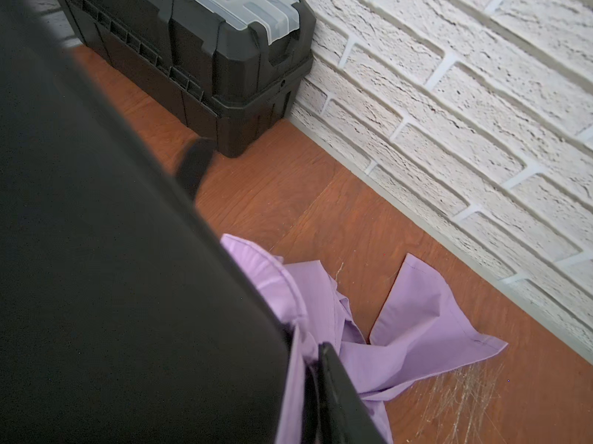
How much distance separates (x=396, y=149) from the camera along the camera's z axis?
17.18 inches

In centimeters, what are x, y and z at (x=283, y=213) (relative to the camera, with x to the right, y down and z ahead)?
(-2.2, -1.3, 39.9)

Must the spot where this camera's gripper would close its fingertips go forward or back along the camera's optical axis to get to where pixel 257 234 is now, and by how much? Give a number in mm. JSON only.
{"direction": "forward", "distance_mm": 276}

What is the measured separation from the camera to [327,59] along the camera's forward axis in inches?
16.03

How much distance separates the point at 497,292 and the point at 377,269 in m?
0.23

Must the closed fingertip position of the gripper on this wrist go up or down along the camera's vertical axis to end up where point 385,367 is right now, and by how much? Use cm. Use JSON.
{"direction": "down", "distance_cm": 12.2}

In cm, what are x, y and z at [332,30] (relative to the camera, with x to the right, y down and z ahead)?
(5.4, -27.2, 37.6)

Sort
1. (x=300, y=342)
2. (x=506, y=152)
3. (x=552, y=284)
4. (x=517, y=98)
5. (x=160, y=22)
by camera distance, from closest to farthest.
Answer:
(x=300, y=342) < (x=160, y=22) < (x=517, y=98) < (x=506, y=152) < (x=552, y=284)

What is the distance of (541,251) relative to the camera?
1.313ft

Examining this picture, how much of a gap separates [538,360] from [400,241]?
0.27 meters

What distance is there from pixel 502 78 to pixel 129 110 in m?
0.53

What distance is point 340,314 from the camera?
0.34 m

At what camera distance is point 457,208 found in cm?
43.7

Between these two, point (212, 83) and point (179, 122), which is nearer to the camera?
point (212, 83)

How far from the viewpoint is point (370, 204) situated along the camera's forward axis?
45.4 centimetres

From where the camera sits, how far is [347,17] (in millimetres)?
354

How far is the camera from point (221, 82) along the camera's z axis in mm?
301

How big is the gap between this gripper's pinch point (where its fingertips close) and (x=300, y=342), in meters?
0.03

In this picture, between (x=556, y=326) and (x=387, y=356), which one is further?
(x=556, y=326)

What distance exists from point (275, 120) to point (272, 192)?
147 millimetres

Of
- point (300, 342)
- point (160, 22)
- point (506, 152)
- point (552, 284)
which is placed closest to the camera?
point (300, 342)

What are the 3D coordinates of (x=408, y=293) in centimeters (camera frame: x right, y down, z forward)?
(17.2, 10.2, 39.3)

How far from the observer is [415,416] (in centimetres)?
32.0

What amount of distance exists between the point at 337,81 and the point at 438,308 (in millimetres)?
378

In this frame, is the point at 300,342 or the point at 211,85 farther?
the point at 211,85

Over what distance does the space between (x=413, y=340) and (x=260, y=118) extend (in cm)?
38.0

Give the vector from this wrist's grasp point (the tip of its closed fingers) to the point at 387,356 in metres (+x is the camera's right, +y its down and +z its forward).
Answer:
(0.113, 0.111, 0.230)
